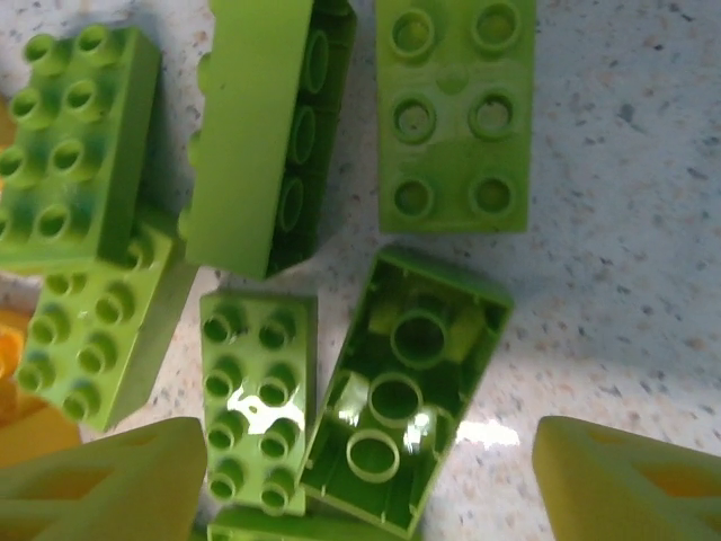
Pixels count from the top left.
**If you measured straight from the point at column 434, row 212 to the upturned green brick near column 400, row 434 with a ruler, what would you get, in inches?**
2.2

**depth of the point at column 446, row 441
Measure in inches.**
4.0

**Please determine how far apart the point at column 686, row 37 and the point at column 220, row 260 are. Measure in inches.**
4.4

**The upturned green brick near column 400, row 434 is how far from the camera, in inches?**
4.3

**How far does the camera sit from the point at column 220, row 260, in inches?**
3.7

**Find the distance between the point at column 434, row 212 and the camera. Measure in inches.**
3.7

